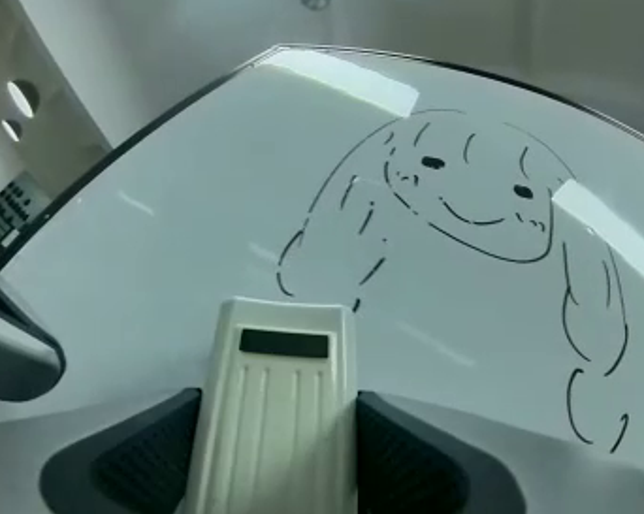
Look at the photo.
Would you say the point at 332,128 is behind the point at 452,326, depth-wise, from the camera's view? Yep
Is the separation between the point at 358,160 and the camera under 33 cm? Yep
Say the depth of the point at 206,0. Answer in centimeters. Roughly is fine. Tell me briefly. Roughly 126 cm from the viewpoint.
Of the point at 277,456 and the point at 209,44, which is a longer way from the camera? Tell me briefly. The more distant is the point at 209,44.
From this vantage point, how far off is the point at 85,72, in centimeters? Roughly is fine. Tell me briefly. Maybe 143 cm.
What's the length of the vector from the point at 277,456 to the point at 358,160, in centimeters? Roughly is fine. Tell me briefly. Estimated: 20 cm.
